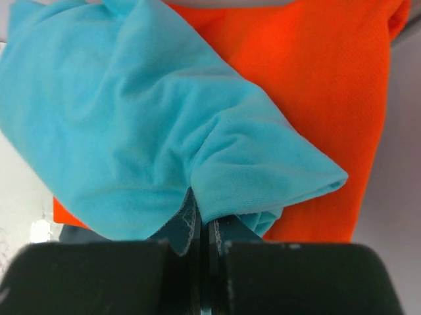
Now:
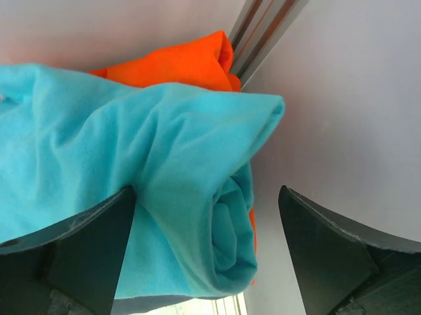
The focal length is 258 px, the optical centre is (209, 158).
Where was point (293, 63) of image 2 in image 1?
out of view
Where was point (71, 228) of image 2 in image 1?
on the gripper
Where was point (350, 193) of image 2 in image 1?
out of view
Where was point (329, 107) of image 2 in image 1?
out of view
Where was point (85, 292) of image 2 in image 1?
on the gripper
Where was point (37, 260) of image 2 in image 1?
on the gripper
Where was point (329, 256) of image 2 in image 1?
on the gripper
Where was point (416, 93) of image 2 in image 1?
out of view
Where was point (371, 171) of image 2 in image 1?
out of view
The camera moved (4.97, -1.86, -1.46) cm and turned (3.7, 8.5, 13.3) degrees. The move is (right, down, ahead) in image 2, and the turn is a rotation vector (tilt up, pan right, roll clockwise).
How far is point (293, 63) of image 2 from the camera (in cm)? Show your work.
In image 1: out of view, so can't triangulate
Depth ≈ 19.3 cm
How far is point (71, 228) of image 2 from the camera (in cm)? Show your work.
In image 1: it moves with the camera, so can't triangulate
Depth ≈ 8.8 cm
